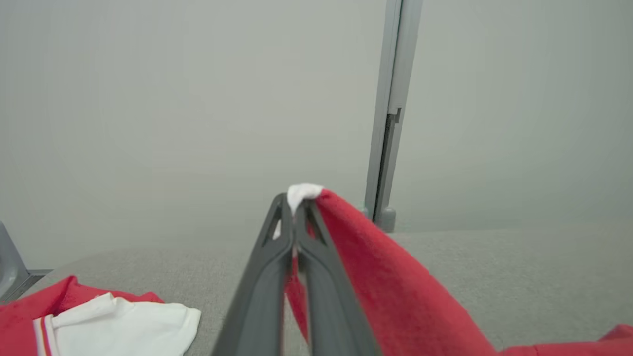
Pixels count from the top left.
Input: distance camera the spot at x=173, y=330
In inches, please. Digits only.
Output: 10
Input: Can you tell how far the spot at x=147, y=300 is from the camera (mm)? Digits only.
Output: 284
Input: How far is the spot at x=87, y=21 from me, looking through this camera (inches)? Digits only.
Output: 21
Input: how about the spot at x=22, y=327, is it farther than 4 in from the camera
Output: Yes
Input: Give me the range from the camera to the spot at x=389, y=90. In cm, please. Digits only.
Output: 66
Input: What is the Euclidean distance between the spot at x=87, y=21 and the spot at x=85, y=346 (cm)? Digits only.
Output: 60
